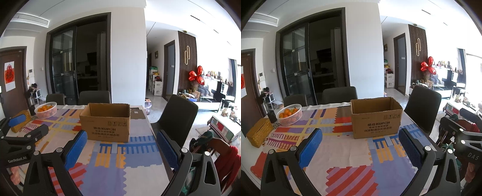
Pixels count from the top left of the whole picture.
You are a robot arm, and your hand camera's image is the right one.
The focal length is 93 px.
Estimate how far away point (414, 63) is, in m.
2.143
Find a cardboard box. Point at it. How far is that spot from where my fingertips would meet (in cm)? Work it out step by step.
Where the fingertips would meet: at (360, 126), depth: about 13.1 cm
Cardboard box: at (376, 119), depth: about 38.5 cm
Ahead = object depth - fingertip depth = 38.5 - 13.1 = 25.4 cm
Right of the fingertips: about 6.7 cm
Down from the fingertips: about 3.6 cm
Total distance = sqrt(ahead^2 + right^2 + down^2) = sqrt(25.4^2 + 6.7^2 + 3.6^2) = 26.5 cm
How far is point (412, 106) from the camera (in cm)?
87.7
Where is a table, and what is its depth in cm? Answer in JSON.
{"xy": [337, 152], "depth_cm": 35.9}
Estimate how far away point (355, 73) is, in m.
1.475
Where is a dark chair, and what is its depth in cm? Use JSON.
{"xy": [424, 108], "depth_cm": 72.8}
